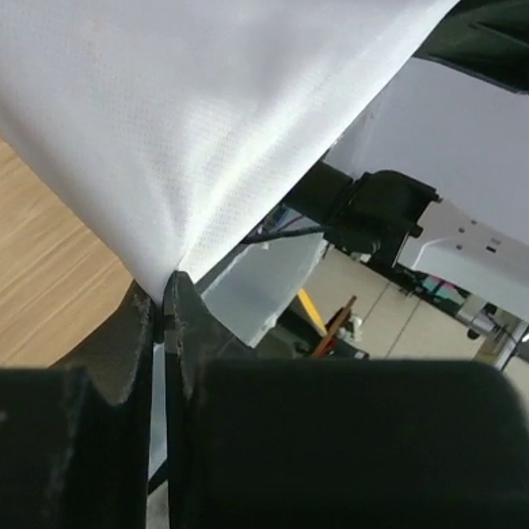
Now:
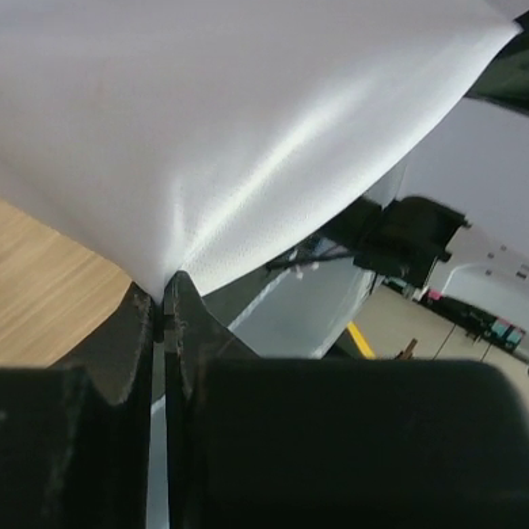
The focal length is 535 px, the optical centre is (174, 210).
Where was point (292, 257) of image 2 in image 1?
[260, 229]
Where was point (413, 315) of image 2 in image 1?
[352, 272]
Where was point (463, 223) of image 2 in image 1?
[434, 197]
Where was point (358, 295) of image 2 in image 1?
[314, 260]
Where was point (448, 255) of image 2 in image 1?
[419, 230]
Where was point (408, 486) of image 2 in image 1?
on the gripper
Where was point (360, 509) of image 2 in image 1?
on the gripper
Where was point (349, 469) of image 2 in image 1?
on the gripper
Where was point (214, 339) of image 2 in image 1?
on the gripper
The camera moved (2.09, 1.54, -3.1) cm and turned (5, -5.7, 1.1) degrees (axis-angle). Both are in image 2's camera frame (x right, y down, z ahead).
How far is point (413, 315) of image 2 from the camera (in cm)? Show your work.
Same point in image 1: (352, 272)
Lens distortion: small
Corrected for the turn = (352, 272) rotated by (-5, 5.7, -1.1) degrees = (418, 319)
Parallax in x = 418 − 413 = 5 px, too small to triangulate
Depth ≈ 379.4 cm
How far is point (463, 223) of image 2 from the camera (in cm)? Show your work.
Same point in image 1: (434, 197)
Lens distortion: small
Corrected for the turn = (434, 197) rotated by (-5, 5.7, -1.1) degrees = (504, 239)
Parallax in x = 504 − 463 = 41 px
Pixels from centre = 504 − 174 = 330 px
Depth = (focal length × move right − pixels from centre × move ahead) ÷ parallax = (535 × 2.09 − 330 × (-3.1)) ÷ 41 = (1118.15 − (-1023)) ÷ 41 = 2141.15 ÷ 41 = 52.2 cm
